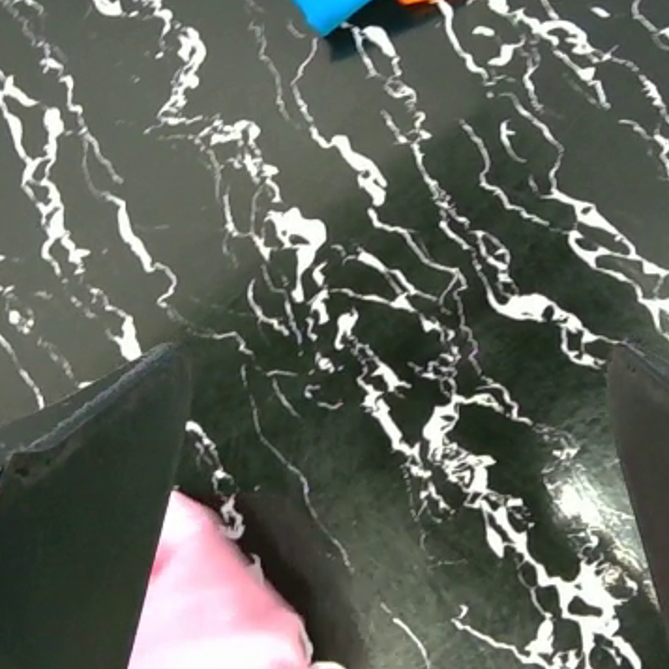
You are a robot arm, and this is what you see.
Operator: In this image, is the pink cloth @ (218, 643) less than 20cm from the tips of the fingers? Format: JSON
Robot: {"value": false}
